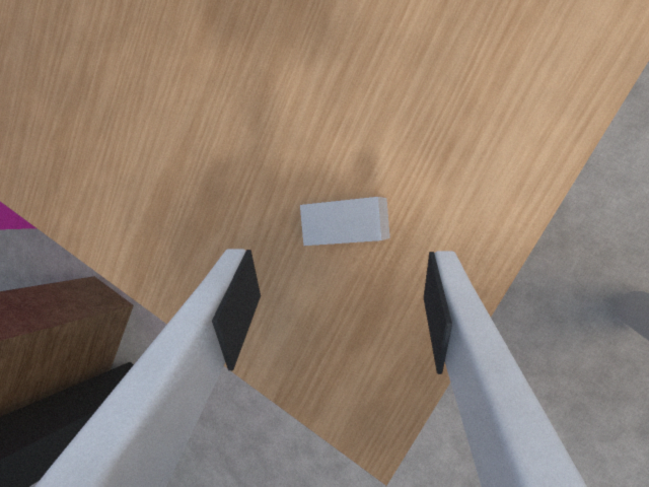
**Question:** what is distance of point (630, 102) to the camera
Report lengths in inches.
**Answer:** around 30.3 in

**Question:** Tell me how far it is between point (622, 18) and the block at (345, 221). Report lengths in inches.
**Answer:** around 10.2 in

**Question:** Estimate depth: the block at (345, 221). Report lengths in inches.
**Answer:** around 12.3 in

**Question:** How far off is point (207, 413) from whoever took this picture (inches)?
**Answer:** around 53.2 in

